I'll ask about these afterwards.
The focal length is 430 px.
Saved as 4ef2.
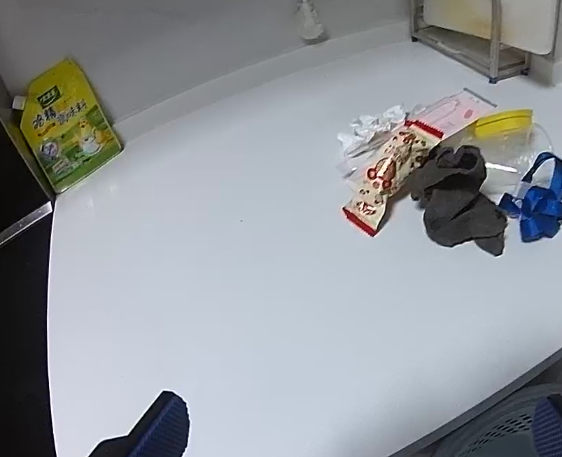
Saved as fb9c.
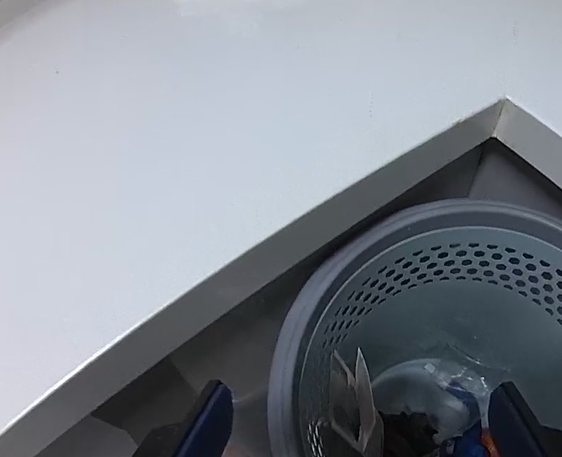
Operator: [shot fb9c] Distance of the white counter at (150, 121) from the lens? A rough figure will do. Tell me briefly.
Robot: About 26 cm.
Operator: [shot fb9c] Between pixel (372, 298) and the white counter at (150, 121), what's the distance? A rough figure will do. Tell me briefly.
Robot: Roughly 20 cm.
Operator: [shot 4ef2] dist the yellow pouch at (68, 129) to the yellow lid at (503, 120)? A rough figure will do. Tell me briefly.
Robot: Just about 59 cm.
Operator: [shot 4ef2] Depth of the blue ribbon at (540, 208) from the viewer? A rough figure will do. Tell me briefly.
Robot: 34 cm.
